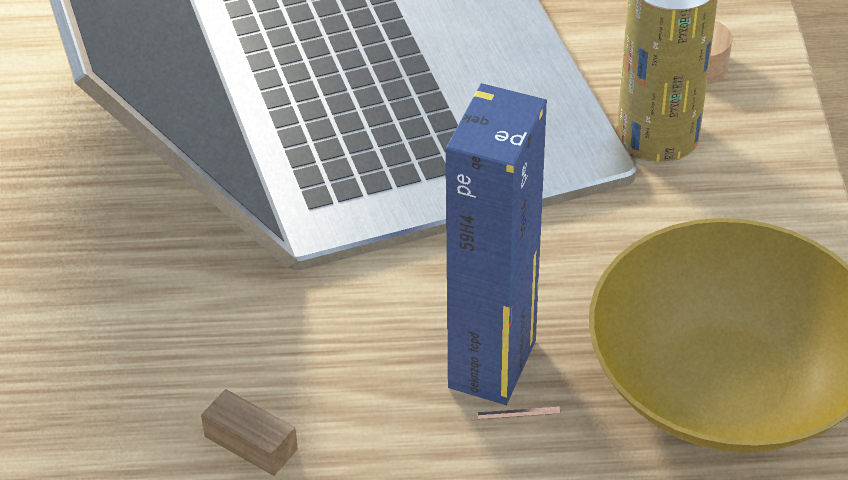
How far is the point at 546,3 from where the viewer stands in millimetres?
1280

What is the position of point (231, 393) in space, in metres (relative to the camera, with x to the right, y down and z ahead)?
(-0.107, 0.085, 1.027)

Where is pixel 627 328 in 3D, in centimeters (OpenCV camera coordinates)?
(11.6, 5.1, 105.6)

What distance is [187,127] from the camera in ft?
3.48

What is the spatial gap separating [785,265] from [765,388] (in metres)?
0.08

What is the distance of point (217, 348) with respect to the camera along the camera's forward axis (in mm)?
1076

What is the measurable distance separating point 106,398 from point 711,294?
0.35 meters

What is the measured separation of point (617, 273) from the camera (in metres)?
1.05

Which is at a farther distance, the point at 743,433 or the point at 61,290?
the point at 61,290

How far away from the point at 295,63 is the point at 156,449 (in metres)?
0.31

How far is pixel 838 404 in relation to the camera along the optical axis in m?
1.01

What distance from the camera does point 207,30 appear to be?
1.25 meters

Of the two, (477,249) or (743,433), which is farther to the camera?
(743,433)

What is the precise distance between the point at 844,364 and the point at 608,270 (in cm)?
14.1

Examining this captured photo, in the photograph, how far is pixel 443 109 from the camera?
3.911 ft

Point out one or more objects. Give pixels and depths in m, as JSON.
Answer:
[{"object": "block", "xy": [249, 432], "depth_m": 1.008}, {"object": "bowl", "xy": [727, 333], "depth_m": 1.072}]

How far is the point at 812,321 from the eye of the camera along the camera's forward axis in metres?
1.06

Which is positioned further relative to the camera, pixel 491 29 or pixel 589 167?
pixel 491 29
